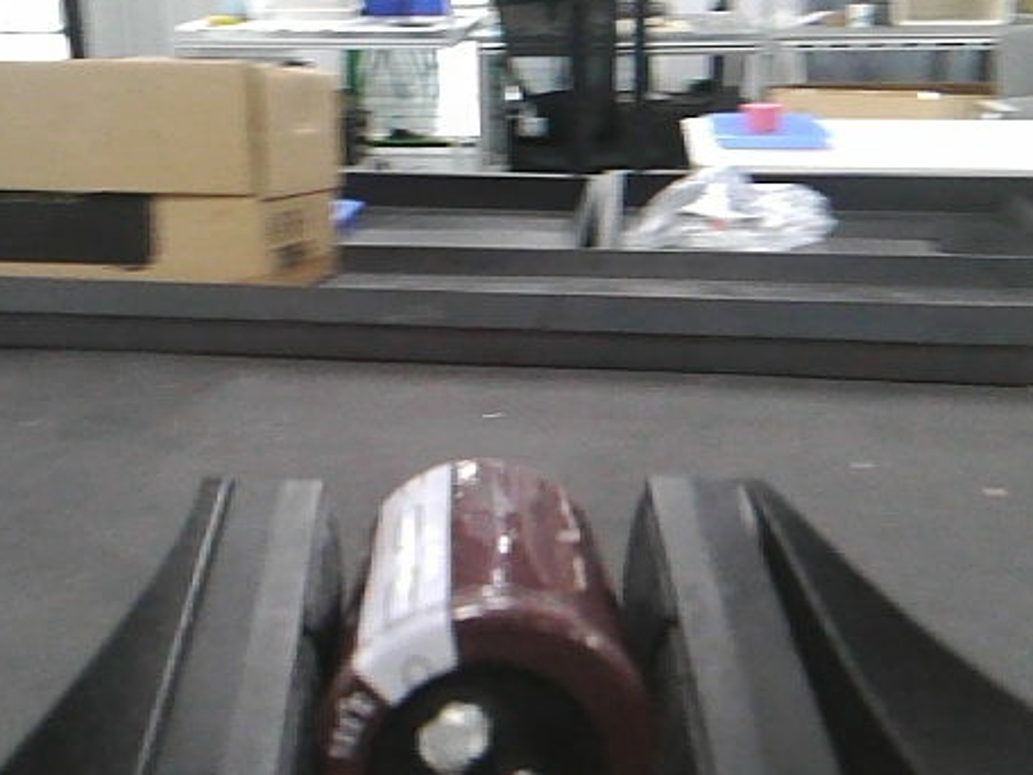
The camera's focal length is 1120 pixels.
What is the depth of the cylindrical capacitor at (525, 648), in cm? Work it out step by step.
Real size: about 2.2 cm
Endpoints: (349, 648), (624, 648)
Size in pixels = 624 - 349 = 275 px
Distance from the camera = focal length * real size / size in pixels = 1120 * 2.2 / 275 = 9.0 cm
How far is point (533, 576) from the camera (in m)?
0.092
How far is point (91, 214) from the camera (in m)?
1.111
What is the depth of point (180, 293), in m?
1.081
